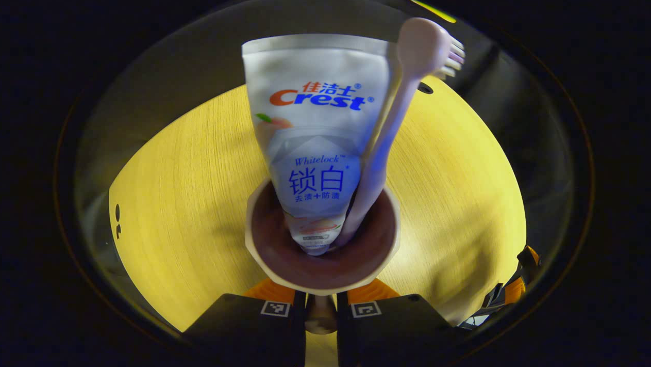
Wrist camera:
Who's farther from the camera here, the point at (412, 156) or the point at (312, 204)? the point at (412, 156)
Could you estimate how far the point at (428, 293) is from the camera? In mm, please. 145 mm
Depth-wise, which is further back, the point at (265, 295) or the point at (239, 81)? the point at (239, 81)
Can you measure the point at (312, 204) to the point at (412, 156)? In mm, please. 170 mm
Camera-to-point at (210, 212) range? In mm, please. 179 mm
